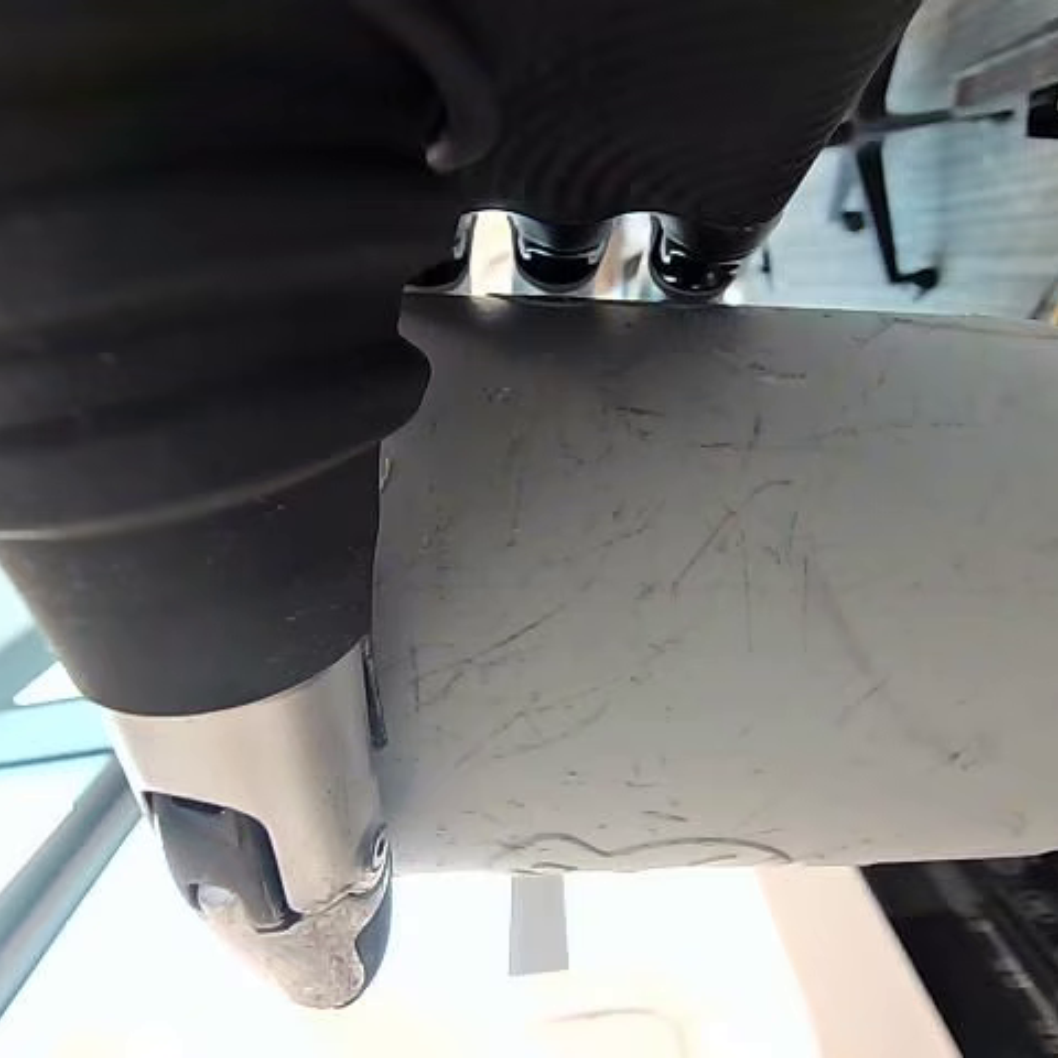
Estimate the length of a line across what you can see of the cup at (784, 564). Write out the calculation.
Physical size ≈ 7.2 cm
Edge pixels: (784, 309), (784, 860)
Apparent size = 860 − 309 = 551 px
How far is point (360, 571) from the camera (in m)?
0.064
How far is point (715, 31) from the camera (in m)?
0.055
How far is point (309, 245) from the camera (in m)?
0.047
